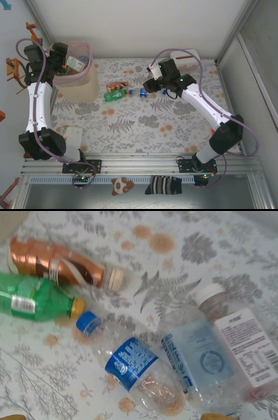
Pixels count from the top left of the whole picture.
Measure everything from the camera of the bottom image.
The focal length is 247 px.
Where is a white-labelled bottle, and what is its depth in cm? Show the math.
Position in the image: (246, 350)
Endpoints: (218, 283), (273, 393)
Apparent size = √((273 − 218)² + (393 − 283)²) = 123 px
Actual size ≈ 15.2 cm
Distance = focal length × actual size ÷ apparent size = 247 × 15.2 ÷ 123 = 30.5 cm
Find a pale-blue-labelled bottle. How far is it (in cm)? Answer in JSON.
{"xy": [200, 363], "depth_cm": 28.5}
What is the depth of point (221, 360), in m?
0.286
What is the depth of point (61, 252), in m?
0.342
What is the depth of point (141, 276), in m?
0.388
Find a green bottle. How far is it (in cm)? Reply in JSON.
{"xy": [14, 296], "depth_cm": 31.5}
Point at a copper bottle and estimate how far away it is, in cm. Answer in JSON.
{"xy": [64, 264], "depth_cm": 33.9}
